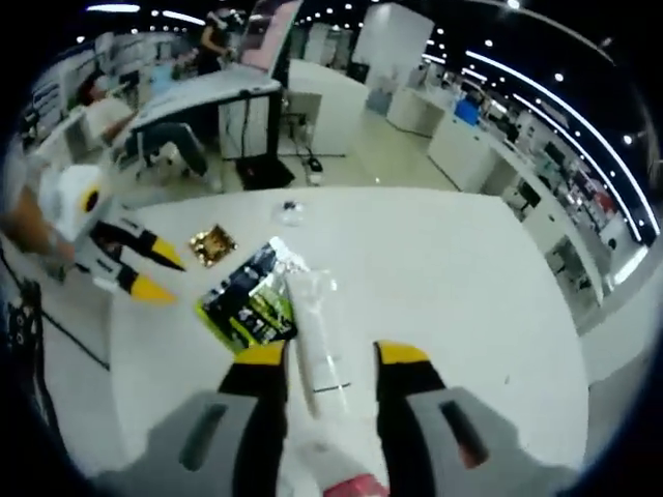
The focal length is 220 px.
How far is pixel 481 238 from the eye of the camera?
454 millimetres

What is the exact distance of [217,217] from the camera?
0.323 m

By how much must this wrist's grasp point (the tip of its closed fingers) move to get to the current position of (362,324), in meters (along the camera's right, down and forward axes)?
(0.028, 0.046, 0.141)

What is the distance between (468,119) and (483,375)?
277.5cm

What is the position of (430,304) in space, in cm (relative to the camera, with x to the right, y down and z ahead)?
(15.5, 9.1, 30.8)

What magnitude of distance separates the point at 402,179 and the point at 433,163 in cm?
93.6

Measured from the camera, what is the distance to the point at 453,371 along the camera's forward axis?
24.4 cm

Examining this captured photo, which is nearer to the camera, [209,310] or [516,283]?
[209,310]

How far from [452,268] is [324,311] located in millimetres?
263

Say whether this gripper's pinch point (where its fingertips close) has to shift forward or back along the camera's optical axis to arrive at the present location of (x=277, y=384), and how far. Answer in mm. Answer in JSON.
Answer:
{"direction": "back", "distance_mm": 59}

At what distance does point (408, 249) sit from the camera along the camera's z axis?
371mm

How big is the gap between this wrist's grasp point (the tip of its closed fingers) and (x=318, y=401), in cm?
11.6

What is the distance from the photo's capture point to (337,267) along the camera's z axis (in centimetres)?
31.5

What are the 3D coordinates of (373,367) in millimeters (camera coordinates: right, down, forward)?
(51, 148, 236)

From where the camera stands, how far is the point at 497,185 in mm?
2222

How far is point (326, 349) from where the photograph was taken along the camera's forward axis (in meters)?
0.218

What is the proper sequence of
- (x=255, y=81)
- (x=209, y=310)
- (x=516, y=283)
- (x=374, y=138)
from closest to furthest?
(x=209, y=310) → (x=255, y=81) → (x=516, y=283) → (x=374, y=138)

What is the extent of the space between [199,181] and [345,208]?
5.299ft

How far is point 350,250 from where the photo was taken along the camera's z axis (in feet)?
1.121

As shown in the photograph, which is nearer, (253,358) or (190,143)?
(253,358)

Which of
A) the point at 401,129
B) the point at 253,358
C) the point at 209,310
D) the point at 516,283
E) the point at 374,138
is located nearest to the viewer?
the point at 253,358

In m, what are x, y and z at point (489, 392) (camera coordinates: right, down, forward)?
(0.258, 0.239, 0.222)

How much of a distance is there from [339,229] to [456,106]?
9.081 feet

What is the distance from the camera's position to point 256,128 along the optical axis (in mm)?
1394

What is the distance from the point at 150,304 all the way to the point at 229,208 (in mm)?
207

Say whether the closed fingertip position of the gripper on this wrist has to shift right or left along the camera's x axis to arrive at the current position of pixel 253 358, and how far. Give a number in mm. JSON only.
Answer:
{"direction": "left", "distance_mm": 47}

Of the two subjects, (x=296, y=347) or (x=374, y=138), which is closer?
(x=296, y=347)
